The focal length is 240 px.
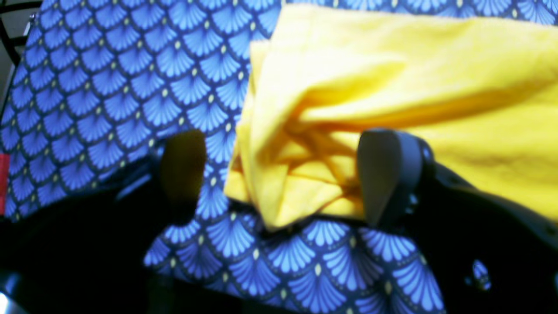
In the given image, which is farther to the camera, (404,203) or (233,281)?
(233,281)

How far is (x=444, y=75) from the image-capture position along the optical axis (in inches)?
5.07

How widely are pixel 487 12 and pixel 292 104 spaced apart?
5.72 inches

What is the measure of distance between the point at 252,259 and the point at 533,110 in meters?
0.179

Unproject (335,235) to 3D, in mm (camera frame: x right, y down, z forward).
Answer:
(32, 47, 145)

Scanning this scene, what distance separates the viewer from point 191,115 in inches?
7.01

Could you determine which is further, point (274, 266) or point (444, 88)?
point (274, 266)

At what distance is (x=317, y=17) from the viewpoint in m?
0.147

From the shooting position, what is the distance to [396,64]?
0.439ft

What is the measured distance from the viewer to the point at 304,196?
13.9cm

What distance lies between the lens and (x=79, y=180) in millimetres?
186

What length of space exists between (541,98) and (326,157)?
0.382 ft

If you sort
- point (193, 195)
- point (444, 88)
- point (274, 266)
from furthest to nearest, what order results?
point (274, 266) > point (444, 88) > point (193, 195)

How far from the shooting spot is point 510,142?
0.124m

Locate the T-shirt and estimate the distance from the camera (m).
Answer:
(392, 78), 0.133 m

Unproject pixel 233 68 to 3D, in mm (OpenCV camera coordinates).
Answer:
(-38, -69, 178)

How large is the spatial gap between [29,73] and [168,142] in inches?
10.28

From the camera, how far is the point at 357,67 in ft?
0.430
